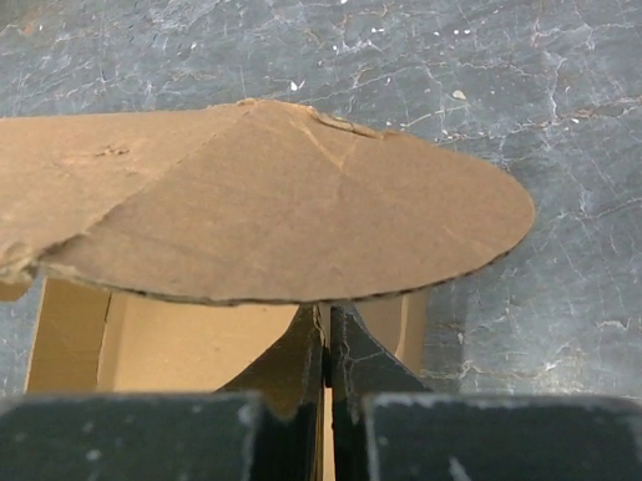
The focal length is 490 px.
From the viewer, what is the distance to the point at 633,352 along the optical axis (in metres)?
0.265

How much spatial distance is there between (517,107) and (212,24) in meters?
0.264

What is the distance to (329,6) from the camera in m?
0.377

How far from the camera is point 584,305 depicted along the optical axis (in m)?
0.278

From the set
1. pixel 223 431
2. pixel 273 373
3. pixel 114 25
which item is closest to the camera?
pixel 223 431

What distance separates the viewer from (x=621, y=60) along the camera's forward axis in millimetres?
291

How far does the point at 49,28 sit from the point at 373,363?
55.4cm

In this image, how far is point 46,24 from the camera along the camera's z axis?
503 millimetres

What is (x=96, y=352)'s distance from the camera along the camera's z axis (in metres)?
0.385

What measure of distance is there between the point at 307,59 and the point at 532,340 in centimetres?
25.9

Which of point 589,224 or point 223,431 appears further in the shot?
point 589,224

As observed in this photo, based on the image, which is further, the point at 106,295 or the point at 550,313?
the point at 106,295

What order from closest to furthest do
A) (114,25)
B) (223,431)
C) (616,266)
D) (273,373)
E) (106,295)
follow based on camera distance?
1. (223,431)
2. (273,373)
3. (616,266)
4. (106,295)
5. (114,25)

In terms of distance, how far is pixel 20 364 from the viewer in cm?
44.2

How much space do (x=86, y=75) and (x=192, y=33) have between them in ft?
0.399

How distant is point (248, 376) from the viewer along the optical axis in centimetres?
8.5

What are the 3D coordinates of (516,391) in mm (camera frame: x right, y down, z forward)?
(117, 91, 285)

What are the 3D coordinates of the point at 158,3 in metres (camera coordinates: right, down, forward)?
(-0.147, -0.215, 0.447)

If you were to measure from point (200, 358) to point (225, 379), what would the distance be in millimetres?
25

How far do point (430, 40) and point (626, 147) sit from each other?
0.482 feet

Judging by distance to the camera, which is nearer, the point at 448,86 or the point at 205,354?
the point at 448,86

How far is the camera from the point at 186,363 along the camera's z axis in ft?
1.177

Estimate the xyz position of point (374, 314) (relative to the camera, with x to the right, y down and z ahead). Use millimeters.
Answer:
(33, 46, 301)
